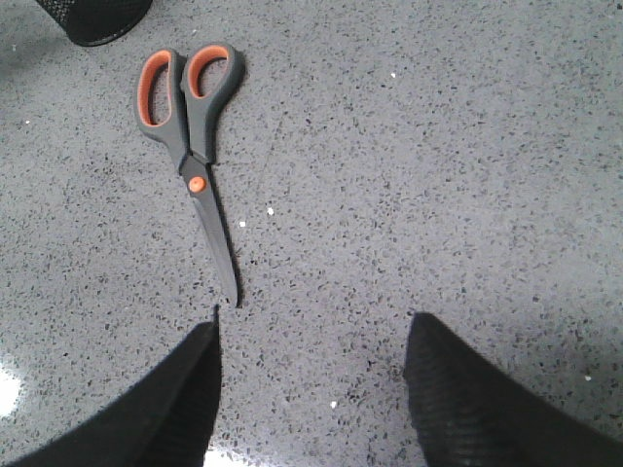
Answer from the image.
Input: How far away from the viewer does the surface at (x=39, y=46) sit?
Output: Roughly 40.3 centimetres
Input: Can you tell how far the surface at (x=454, y=365) is from the camera?
Output: Roughly 8.8 centimetres
Input: Given 20 centimetres, is the surface at (x=123, y=306) nearer the camera than that?
Output: No
Input: Less than 60 centimetres between the lens and the surface at (x=128, y=225)?
Output: Yes
Input: The surface at (x=168, y=289) — depth?
Output: Roughly 26.9 centimetres
Input: Let me know whether the surface at (x=254, y=364) is farther from the camera than 14 centimetres.
Output: Yes
